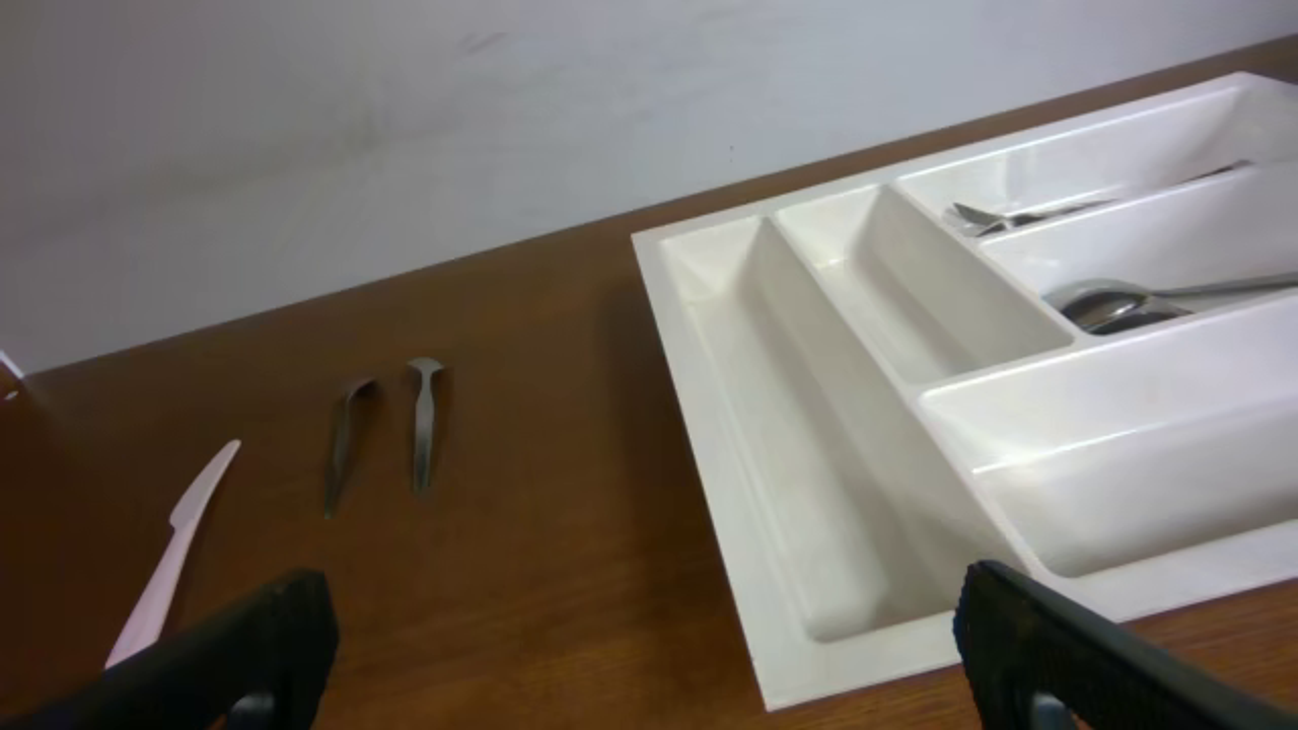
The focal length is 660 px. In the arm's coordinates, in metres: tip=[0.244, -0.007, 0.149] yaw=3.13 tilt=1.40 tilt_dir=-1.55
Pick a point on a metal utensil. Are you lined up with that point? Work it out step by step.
Metal utensil: pixel (426, 366)
Where the gripper would land if it went straight down: below the image
Gap right in the image ≈ -0.195 m
Gap up in the image ≈ 0.318 m
Image right, in the arm's axes = (cos(yaw), sin(yaw)) = (cos(3.13), sin(3.13)) = (-1.000, 0.012)
Image up, in the arm's axes = (-sin(yaw), cos(yaw)) = (-0.012, -1.000)
Move = gap right * image right + gap up * image up = -0.195 * (-1.000, 0.012) + 0.318 * (-0.012, -1.000) = (0.191, -0.320) m
Goal = tip + move = (0.244, -0.007) + (0.191, -0.320) = (0.435, -0.327) m
Distance to move = sqrt(0.191^2 + (-0.320)^2) = 0.373 m
Lined up (within 0.02 m)? 0.373 >= 0.02, so no
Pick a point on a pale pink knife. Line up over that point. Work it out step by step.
Pale pink knife: pixel (142, 629)
Where the gripper would land if it went straight down: below the image
Gap right in the image ≈ -0.297 m
Gap up in the image ≈ 0.131 m
Image right, in the arm's axes = (cos(yaw), sin(yaw)) = (cos(3.13), sin(3.13)) = (-1.000, 0.012)
Image up, in the arm's axes = (-sin(yaw), cos(yaw)) = (-0.012, -1.000)
Move = gap right * image right + gap up * image up = -0.297 * (-1.000, 0.012) + 0.131 * (-0.012, -1.000) = (0.295, -0.135) m
Goal = tip + move = (0.244, -0.007) + (0.295, -0.135) = (0.539, -0.142) m
Distance to move = sqrt(0.295^2 + (-0.135)^2) = 0.324 m
Lined up before the move (within 0.02 m)? 0.324 >= 0.02, so no
